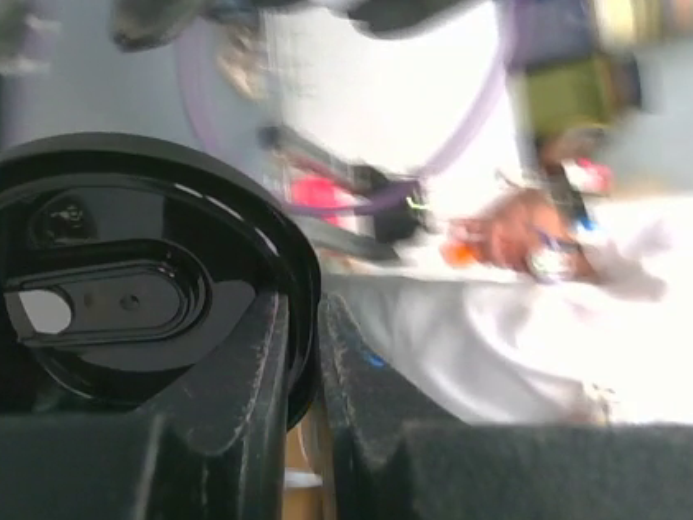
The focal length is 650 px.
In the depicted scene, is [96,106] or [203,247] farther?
[96,106]

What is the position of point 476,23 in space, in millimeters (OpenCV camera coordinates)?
(450, -821, 2222)

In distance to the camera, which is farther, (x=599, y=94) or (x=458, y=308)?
(x=599, y=94)

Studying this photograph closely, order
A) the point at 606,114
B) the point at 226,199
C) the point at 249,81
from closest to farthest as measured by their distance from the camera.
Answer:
the point at 226,199, the point at 249,81, the point at 606,114

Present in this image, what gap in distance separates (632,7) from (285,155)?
185.3 centimetres

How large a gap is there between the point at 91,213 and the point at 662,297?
3.202ft

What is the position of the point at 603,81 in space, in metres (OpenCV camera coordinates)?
(0.878, -0.614, 2.225)

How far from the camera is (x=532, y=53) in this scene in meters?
2.312

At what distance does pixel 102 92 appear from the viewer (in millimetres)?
530

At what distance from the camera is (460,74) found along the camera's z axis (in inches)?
88.01

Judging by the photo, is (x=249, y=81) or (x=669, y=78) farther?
(x=669, y=78)

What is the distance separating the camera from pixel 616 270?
3.302ft

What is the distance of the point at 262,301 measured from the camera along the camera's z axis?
129mm

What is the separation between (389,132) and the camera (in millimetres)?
2254

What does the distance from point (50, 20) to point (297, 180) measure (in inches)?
17.37

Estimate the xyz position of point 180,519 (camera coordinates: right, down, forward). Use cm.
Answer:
(-1.3, 2.0, 5.0)

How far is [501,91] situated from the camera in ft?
7.298

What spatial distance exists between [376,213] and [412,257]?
0.103m

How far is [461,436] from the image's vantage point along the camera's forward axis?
0.035m

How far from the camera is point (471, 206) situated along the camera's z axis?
1020mm

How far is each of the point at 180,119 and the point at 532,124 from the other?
1.904 meters

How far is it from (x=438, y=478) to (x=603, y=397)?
1.018m

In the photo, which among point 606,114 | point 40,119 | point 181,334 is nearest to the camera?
point 181,334
